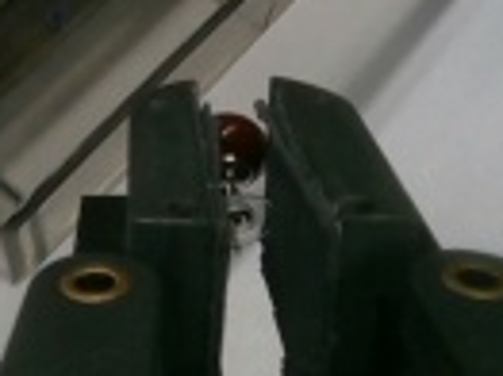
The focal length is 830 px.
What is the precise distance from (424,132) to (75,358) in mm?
214

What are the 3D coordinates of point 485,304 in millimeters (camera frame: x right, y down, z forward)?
(19, 9, 72)

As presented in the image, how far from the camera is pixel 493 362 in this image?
0.07m

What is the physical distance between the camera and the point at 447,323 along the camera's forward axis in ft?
0.23

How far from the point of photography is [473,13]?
0.945 feet

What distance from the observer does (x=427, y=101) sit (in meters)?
0.27

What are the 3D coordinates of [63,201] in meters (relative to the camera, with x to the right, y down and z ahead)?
(-0.033, 0.002, 0.143)

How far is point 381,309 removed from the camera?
0.08 meters

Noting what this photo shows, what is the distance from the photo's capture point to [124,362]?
63mm

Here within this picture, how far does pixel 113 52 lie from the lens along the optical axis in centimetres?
26.3

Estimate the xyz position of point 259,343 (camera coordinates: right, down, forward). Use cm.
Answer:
(0.1, 4.1, 22.8)

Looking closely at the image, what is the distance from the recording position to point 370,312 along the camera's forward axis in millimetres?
79

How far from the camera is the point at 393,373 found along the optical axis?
8.1cm

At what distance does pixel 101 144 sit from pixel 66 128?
112 mm
